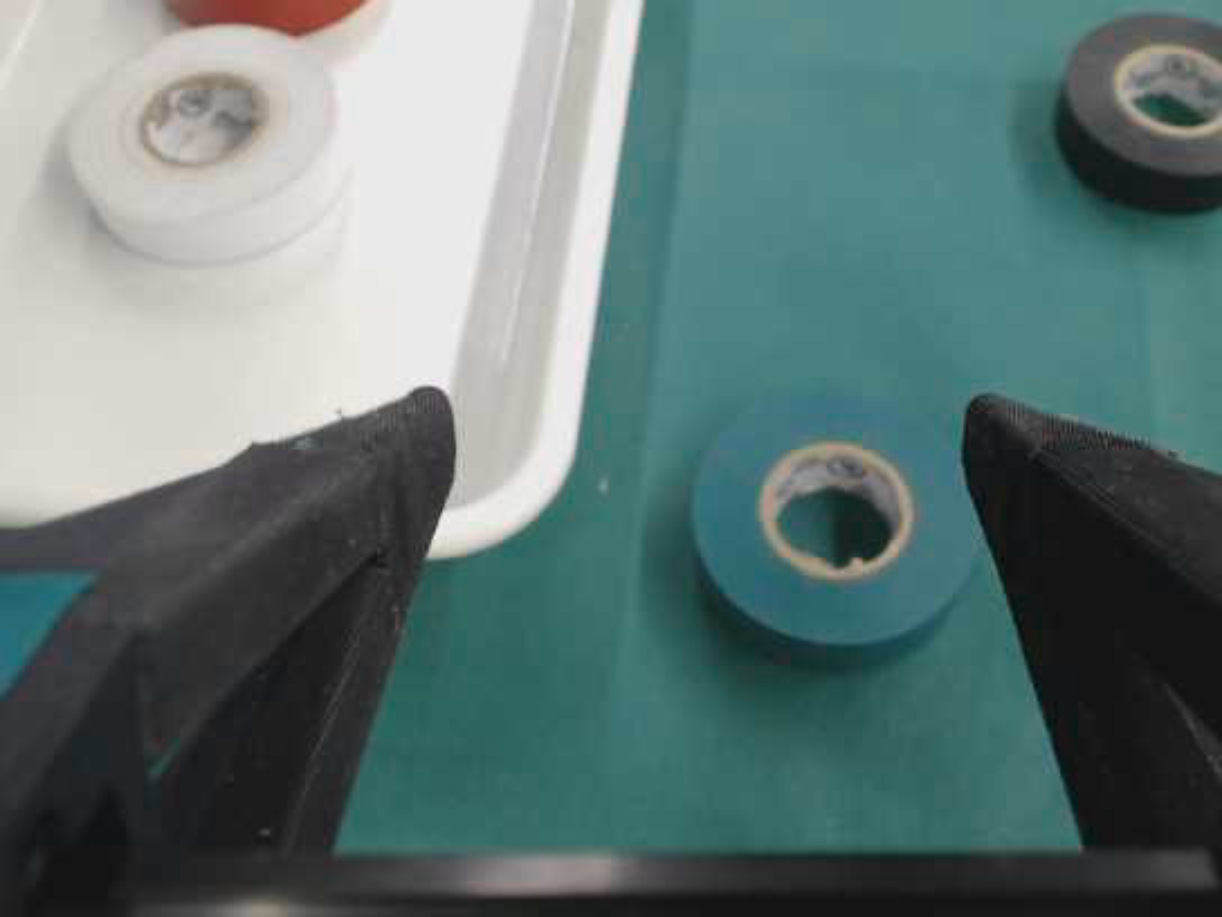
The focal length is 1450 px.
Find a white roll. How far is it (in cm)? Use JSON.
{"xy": [207, 158], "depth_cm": 42.3}
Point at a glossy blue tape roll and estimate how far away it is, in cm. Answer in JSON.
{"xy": [816, 612], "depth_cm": 34.5}
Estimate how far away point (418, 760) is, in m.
0.342
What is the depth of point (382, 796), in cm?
33.7
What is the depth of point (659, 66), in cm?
47.0
